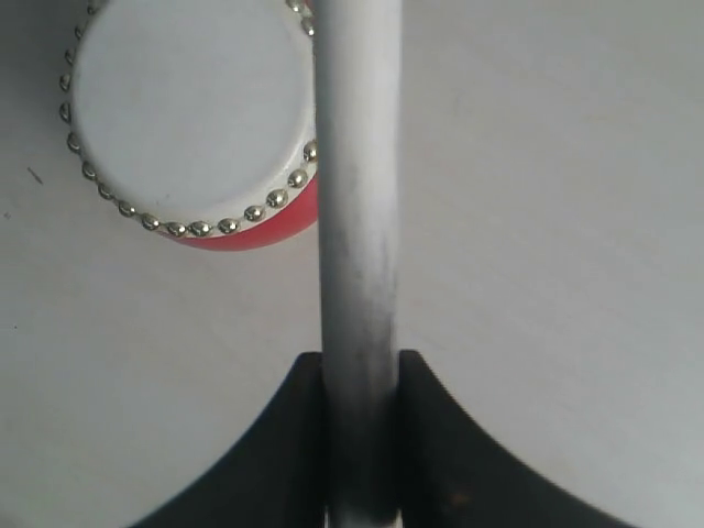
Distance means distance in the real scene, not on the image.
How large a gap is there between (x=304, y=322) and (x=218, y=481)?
10.33 inches

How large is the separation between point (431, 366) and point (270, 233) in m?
0.136

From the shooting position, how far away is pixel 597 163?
31.1 centimetres

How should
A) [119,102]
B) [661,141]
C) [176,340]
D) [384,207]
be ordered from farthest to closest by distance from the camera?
[176,340] > [661,141] > [119,102] > [384,207]

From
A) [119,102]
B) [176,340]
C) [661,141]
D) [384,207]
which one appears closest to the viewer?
[384,207]

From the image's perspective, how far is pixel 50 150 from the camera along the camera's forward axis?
1.137 ft

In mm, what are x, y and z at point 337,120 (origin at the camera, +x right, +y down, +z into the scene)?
(-2, -19, 84)

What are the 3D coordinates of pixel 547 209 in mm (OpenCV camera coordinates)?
(114, -20, 315)

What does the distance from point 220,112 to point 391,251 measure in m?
0.157

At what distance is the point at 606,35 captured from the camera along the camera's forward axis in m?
0.308

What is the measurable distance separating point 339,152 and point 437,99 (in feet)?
0.823

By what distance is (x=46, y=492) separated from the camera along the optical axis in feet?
1.166

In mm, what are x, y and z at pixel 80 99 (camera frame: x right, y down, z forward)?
(-114, -61, 232)

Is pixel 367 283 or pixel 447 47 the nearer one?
pixel 367 283

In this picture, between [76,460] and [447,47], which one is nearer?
[447,47]

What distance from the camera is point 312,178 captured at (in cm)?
23.6

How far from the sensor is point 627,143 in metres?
0.309

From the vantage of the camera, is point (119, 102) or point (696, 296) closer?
point (119, 102)

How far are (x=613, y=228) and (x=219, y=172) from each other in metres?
0.222

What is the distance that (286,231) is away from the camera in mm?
265

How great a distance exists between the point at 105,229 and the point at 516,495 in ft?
1.086

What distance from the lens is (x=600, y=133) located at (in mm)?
310

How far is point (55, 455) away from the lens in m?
0.354
